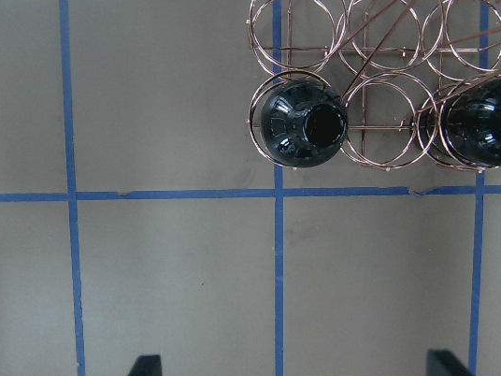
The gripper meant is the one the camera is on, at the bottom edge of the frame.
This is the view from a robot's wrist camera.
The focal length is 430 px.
- What's the camera's distance to the bottle @ (304, 115)?
- 25.0 cm
- Lateral offset, tool tip to the bottle @ (304, 115)?
- 1.4 cm right
- Find how much the bottle @ (304, 115) is above or below the end effector axis, per the wrist camera.
- 10.0 cm up
